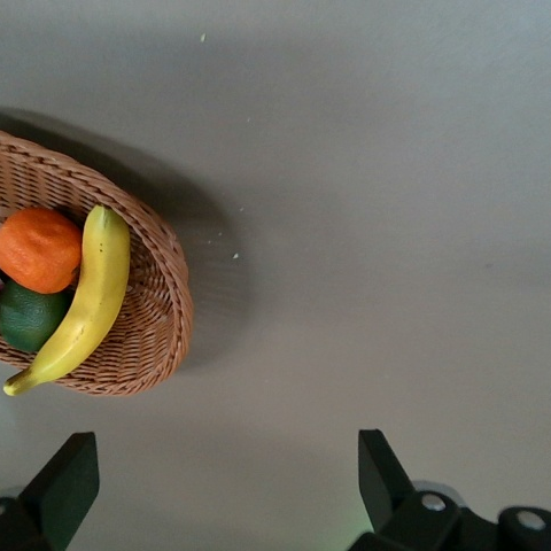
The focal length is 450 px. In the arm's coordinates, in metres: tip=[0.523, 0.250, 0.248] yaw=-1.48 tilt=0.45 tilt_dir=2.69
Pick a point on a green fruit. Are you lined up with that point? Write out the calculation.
Green fruit: at (29, 315)
Spot straight below the gripper: (311, 213)
Gap right in the picture ≈ -0.245 m
Gap up in the picture ≈ -0.090 m
Picture right, in the arm's axes = (cos(yaw), sin(yaw)) = (cos(-1.48), sin(-1.48)) = (0.091, -0.996)
Picture up, in the arm's axes = (-sin(yaw), cos(yaw)) = (0.996, 0.091)
Move = gap right × picture right + gap up × picture up = -0.245 × (0.091, -0.996) + (-0.090) × (0.996, 0.091) = (-0.112, 0.236) m
Goal = tip + move = (0.523, 0.250) + (-0.112, 0.236) = (0.411, 0.486) m
Length of the move = √((-0.112)² + 0.236²) = 0.261 m
Lined up (within 0.02 m)? 0.261 ≥ 0.02, so no
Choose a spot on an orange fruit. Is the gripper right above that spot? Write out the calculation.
Orange fruit: at (37, 247)
Spot straight below the gripper: (311, 213)
Gap right in the picture ≈ -0.213 m
Gap up in the picture ≈ -0.018 m
Picture right, in the arm's axes = (cos(yaw), sin(yaw)) = (cos(-1.48), sin(-1.48)) = (0.091, -0.996)
Picture up, in the arm's axes = (-sin(yaw), cos(yaw)) = (0.996, 0.091)
Move = gap right × picture right + gap up × picture up = -0.213 × (0.091, -0.996) + (-0.018) × (0.996, 0.091) = (-0.037, 0.211) m
Goal = tip + move = (0.523, 0.250) + (-0.037, 0.211) = (0.486, 0.461) m
Length of the move = √((-0.037)² + 0.211²) = 0.214 m
Lined up (within 0.02 m)? 0.214 ≥ 0.02, so no
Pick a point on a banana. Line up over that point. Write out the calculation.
Banana: at (92, 312)
Spot straight below the gripper: (311, 213)
Gap right in the picture ≈ -0.188 m
Gap up in the picture ≈ -0.088 m
Picture right, in the arm's axes = (cos(yaw), sin(yaw)) = (cos(-1.48), sin(-1.48)) = (0.091, -0.996)
Picture up, in the arm's axes = (-sin(yaw), cos(yaw)) = (0.996, 0.091)
Move = gap right × picture right + gap up × picture up = -0.188 × (0.091, -0.996) + (-0.088) × (0.996, 0.091) = (-0.105, 0.179) m
Goal = tip + move = (0.523, 0.250) + (-0.105, 0.179) = (0.418, 0.429) m
Length of the move = √((-0.105)² + 0.179²) = 0.208 m
Lined up to begin with (within 0.02 m)? 0.208 ≥ 0.02, so no
